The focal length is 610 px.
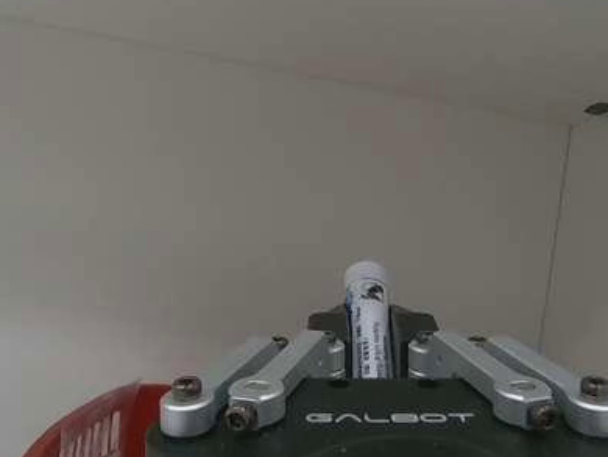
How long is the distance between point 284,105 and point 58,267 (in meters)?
0.176

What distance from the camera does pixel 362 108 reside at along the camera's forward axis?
39.9 centimetres

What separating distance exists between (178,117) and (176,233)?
75 millimetres

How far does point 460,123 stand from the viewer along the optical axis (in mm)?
400

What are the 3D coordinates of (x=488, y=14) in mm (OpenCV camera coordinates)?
(81, -94, 257)

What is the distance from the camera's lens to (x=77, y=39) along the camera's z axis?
1.309 ft

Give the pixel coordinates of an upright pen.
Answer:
[367,308]

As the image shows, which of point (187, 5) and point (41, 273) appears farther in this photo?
point (41, 273)

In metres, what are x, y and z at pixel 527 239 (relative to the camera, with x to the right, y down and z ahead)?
(0.148, 0.007, 0.398)

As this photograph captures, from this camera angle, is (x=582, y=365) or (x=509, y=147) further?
(x=509, y=147)

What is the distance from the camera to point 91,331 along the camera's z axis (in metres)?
0.392

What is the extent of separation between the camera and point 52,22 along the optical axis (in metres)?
0.389

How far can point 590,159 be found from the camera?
36.4 centimetres

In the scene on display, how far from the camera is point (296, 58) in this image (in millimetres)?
368

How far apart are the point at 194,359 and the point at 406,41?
231 millimetres

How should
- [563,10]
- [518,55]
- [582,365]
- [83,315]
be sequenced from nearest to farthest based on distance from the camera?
[563,10] → [518,55] → [582,365] → [83,315]

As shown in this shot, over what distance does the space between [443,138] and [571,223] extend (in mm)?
98

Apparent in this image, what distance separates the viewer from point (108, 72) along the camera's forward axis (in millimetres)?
399
